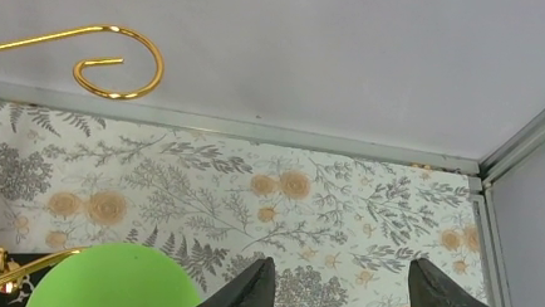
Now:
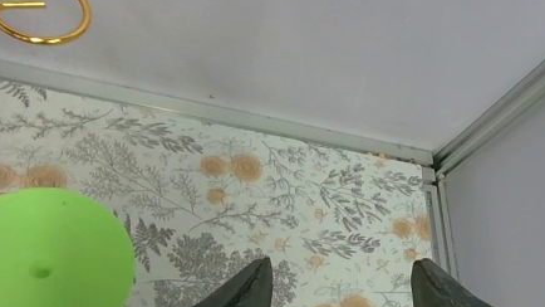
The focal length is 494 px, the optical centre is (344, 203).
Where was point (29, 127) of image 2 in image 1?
[91, 156]
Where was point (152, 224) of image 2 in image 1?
[207, 245]
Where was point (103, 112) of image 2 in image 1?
[158, 137]
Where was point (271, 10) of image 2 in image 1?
[316, 33]
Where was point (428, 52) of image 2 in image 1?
[473, 64]
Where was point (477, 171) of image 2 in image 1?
[526, 180]
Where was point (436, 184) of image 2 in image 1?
[483, 193]
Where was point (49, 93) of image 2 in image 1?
[108, 122]
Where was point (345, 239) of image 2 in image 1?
[394, 253]
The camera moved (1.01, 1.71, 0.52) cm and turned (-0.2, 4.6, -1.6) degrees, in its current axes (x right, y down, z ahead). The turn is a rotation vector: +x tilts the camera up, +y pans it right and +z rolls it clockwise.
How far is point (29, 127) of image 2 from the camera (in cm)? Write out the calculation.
Same point in image 1: (91, 156)
Lens distortion: small
Without the rotation = (91, 156) rotated by (0.2, -4.6, 1.6) degrees = (40, 144)
Parallax in y = 144 - 127 = 17 px
Pixels from centre = 144 - 203 = -59 px
Depth = (focal length × move down - pixels from centre × move ahead) / parallax = (494 × 1.71 - (-59) × 0.52) / 17 = (844.74 - (-30.68)) / 17 = 875.42 / 17 = 51.5 cm
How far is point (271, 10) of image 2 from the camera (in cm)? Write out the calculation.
Same point in image 1: (316, 33)
Lens distortion: small
Without the rotation = (316, 33) rotated by (0.2, -4.6, 1.6) degrees = (281, 29)
Parallax in y = 29 - 10 = 19 px
Pixels from centre = 29 - 203 = -174 px
Depth = (focal length × move down - pixels from centre × move ahead) / parallax = (494 × 1.71 - (-174) × 0.52) / 19 = (844.74 - (-90.48)) / 19 = 935.22 / 19 = 49.2 cm
